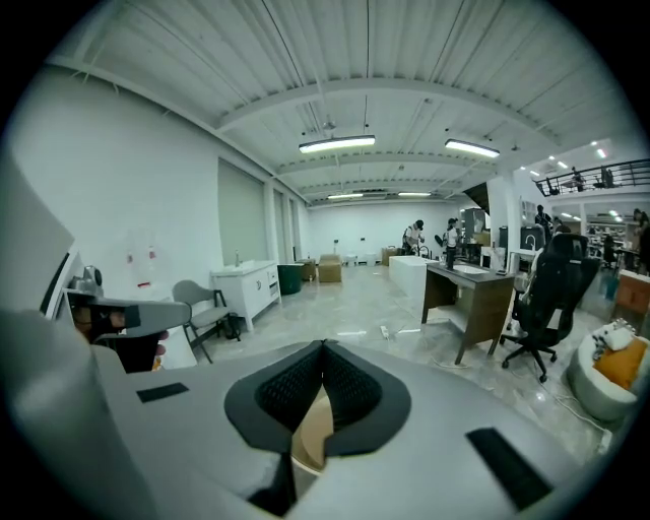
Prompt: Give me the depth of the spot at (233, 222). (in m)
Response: 2.35 metres

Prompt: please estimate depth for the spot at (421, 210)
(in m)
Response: 4.76 metres

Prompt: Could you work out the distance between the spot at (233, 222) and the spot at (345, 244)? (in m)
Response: 3.70 metres

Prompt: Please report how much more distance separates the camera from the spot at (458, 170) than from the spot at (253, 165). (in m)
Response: 0.49 metres

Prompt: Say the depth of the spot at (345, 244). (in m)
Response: 5.28 metres

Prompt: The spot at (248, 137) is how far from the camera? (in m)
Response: 1.94 metres

